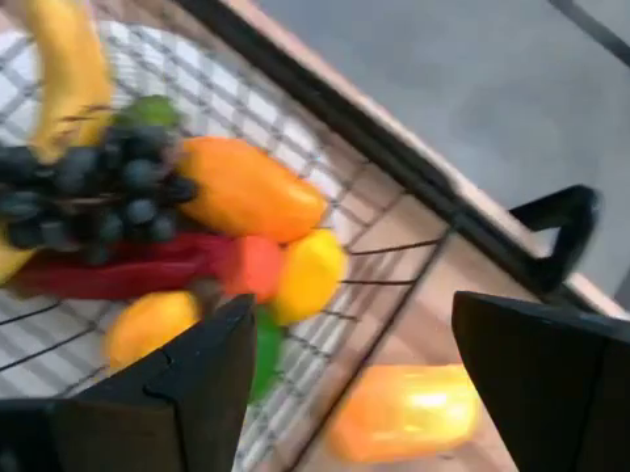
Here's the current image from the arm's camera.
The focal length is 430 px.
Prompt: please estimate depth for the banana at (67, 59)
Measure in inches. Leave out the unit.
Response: 9.9

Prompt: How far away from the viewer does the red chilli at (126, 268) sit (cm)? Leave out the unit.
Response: 26.5

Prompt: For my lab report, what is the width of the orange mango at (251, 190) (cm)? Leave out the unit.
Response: 6.0

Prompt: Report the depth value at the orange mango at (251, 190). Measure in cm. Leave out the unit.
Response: 27.2

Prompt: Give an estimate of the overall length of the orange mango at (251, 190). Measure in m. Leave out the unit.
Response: 0.095

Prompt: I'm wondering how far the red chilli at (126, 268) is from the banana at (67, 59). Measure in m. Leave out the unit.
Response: 0.130

